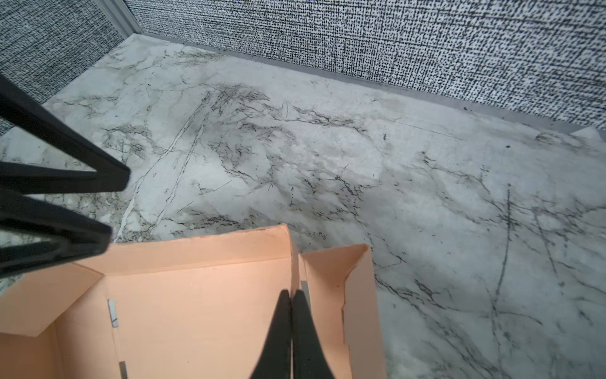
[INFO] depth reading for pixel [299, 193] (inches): 9.0
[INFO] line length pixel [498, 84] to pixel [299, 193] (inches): 9.5
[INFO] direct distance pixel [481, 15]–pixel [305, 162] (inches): 8.5
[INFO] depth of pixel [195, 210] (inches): 9.5
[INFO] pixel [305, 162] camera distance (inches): 9.7
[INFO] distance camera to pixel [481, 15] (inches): 8.0
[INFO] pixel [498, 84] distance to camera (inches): 9.0
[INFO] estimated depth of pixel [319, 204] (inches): 8.6
